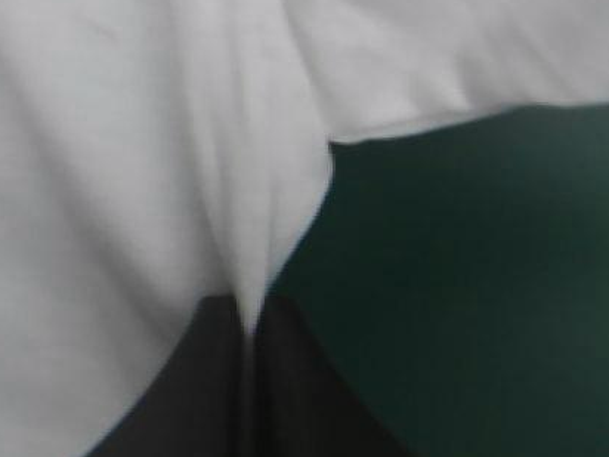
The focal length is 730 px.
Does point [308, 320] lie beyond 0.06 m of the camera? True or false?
True.
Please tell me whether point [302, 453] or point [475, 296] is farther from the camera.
Point [475, 296].
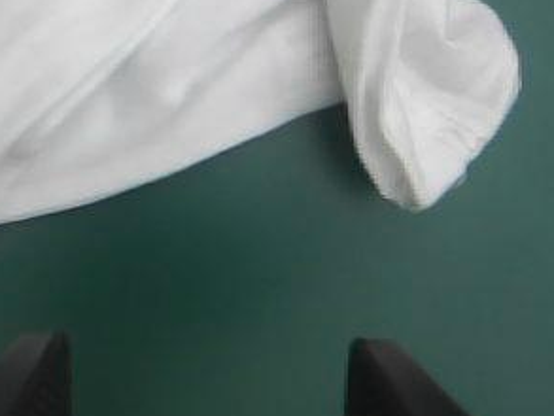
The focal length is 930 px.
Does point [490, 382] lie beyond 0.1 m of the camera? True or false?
True.
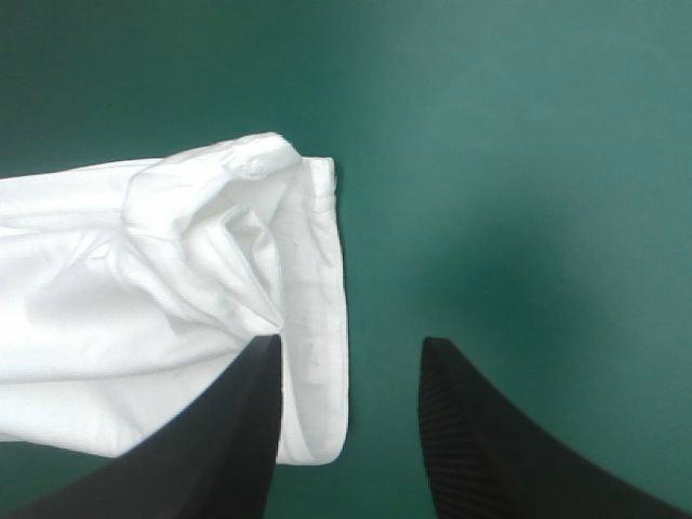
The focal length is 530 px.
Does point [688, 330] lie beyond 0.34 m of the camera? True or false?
False.
